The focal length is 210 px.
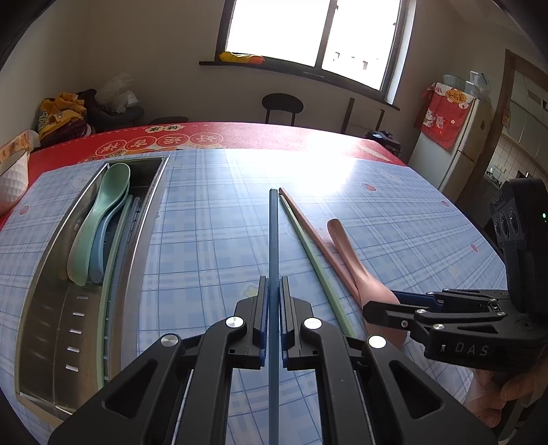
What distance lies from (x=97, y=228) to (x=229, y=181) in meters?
0.179

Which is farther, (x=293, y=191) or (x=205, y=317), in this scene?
(x=293, y=191)

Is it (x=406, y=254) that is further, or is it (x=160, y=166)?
(x=406, y=254)

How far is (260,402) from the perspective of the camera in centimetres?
9.7

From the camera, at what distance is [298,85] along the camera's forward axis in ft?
3.564

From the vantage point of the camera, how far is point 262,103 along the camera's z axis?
1.079m

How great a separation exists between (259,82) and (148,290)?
125.1 cm

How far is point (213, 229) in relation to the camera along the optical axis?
20.5 centimetres

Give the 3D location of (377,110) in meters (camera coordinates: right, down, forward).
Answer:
(0.831, -0.927, 1.327)

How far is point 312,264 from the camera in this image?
0.190 metres

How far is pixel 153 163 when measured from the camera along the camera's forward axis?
223 millimetres

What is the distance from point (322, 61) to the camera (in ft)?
3.617

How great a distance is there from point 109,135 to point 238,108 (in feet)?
2.870

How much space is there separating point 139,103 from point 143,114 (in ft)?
0.424

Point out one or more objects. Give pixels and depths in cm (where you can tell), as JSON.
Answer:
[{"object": "steel tray", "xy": [48, 260]}, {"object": "green spoon", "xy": [92, 220], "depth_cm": 14.1}, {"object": "blue chopstick", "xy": [273, 233]}, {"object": "green chopstick", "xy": [308, 246], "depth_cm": 20.3}, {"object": "white dimpled bowl", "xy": [10, 185]}, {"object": "pink spoon", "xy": [346, 253], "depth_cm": 19.5}]

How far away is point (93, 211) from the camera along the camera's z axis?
0.491 feet

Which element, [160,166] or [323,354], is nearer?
[323,354]

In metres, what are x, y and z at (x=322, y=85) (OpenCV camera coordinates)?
(0.327, -0.930, 1.120)
